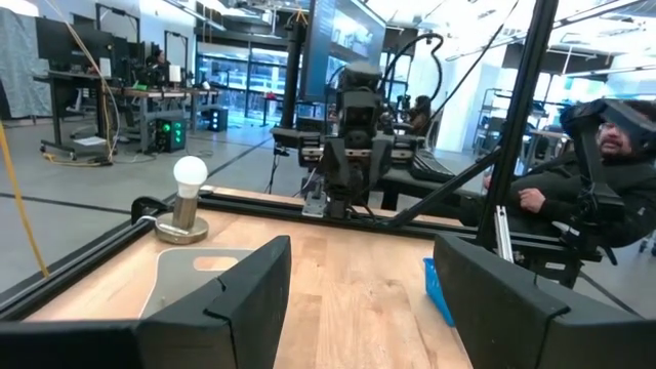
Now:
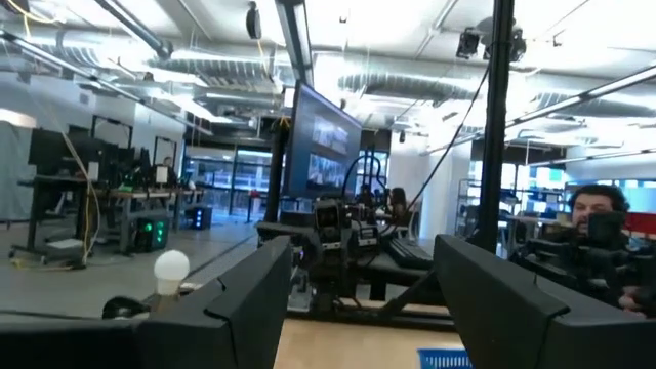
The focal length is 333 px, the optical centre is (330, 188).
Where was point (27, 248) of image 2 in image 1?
[55, 144]
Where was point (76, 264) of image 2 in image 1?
[103, 161]
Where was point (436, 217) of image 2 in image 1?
[455, 128]
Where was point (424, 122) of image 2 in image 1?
[456, 21]
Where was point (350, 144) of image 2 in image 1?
[372, 44]
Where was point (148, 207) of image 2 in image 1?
[164, 107]
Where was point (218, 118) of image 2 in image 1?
[230, 10]
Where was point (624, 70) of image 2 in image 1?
out of view
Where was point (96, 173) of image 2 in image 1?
[109, 70]
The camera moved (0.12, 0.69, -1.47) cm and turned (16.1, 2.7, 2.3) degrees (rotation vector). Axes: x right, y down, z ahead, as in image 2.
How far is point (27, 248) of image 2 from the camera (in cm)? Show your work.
Match in image 1: (55, 144)
Lens distortion: small
Corrected for the turn = (55, 144) rotated by (-16.1, -2.7, -2.3) degrees = (26, 250)
Parallax in y = 250 - 248 = 2 px, too small to triangulate
Depth by eye ≈ 383.5 cm
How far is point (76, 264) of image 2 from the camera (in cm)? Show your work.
Match in image 1: (103, 161)
Lens distortion: small
Corrected for the turn = (103, 161) rotated by (-16.1, -2.7, -2.3) degrees = (75, 266)
Parallax in y = 266 - 264 = 2 px, too small to triangulate
Depth by eye ≈ 379.6 cm
